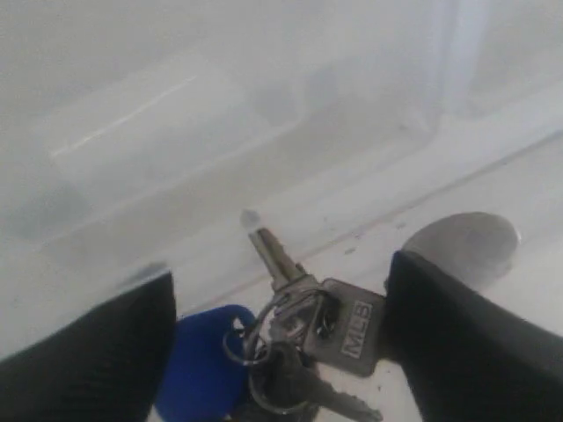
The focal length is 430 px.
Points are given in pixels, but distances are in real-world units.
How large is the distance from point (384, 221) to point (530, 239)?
0.068 meters

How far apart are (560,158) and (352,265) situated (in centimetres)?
12.0

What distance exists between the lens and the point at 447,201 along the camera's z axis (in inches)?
8.97

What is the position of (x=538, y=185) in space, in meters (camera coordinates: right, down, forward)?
(0.131, -0.003, 0.222)

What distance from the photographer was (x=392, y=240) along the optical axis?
0.736 ft

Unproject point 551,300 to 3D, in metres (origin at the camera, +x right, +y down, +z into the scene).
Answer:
(0.122, 0.049, 0.197)

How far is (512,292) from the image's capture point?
0.662 feet

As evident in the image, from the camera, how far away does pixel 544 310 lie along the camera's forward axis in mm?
196

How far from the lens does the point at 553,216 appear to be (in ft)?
0.700

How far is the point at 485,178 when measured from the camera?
23.0 cm

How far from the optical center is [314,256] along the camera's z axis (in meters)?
0.229

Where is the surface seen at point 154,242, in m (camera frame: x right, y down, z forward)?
(-0.074, 0.030, 0.255)

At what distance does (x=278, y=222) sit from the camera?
244mm

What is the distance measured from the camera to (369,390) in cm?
19.5
